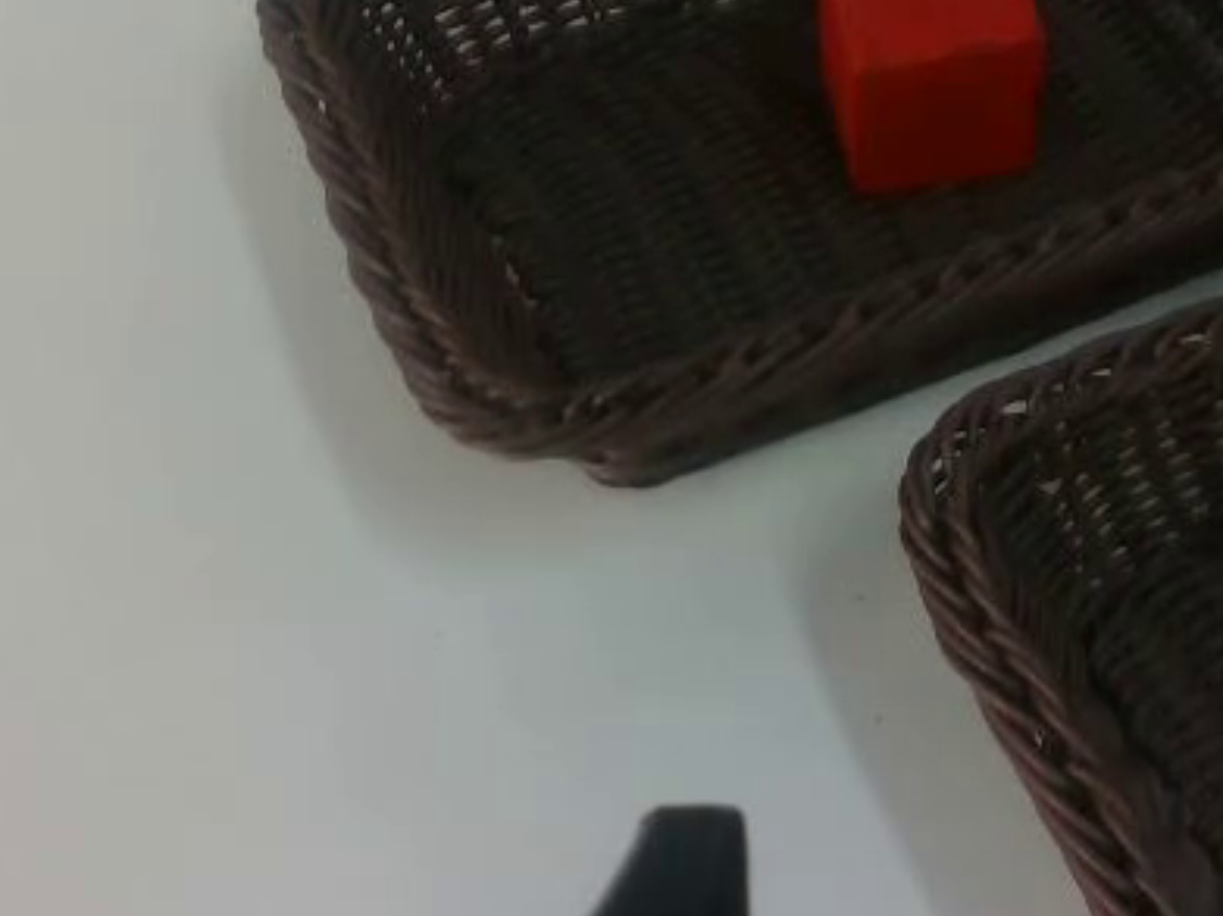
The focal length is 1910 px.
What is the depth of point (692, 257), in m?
0.507
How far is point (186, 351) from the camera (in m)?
0.518
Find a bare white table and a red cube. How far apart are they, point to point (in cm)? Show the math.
Bare white table: at (132, 567), depth ≈ 48.1 cm
Red cube: at (933, 48), depth ≈ 47.4 cm
Difference across the image ≈ 23.7 cm
Depth difference = 48.1 - 47.4 = 0.7 cm
Total distance = √(difference across the image² + depth difference²) = √(23.7² + 0.7²) = 23.7 cm
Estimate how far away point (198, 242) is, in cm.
53.8
